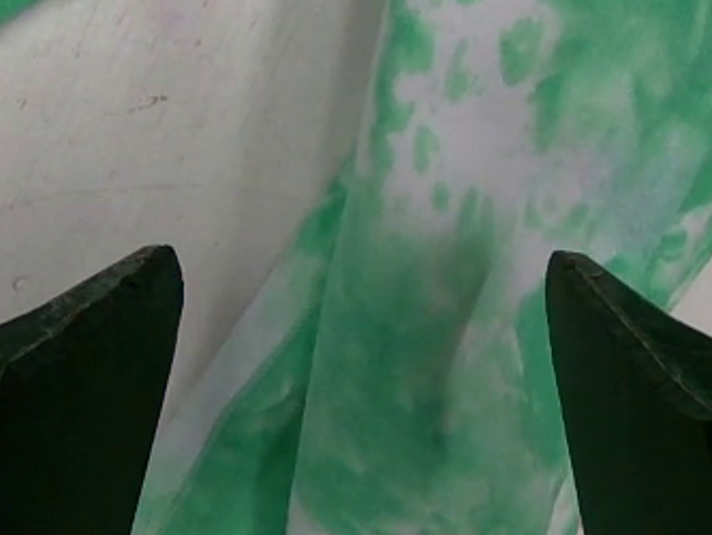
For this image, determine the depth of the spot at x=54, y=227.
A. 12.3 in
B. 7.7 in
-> B
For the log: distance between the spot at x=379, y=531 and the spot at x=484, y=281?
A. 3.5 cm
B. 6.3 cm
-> B
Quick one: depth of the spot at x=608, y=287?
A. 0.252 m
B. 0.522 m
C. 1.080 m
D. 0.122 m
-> D
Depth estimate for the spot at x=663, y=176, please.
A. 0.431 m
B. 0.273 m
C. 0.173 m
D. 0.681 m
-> C
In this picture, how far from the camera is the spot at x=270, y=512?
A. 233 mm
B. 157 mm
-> A
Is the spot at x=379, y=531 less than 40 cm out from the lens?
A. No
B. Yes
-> B
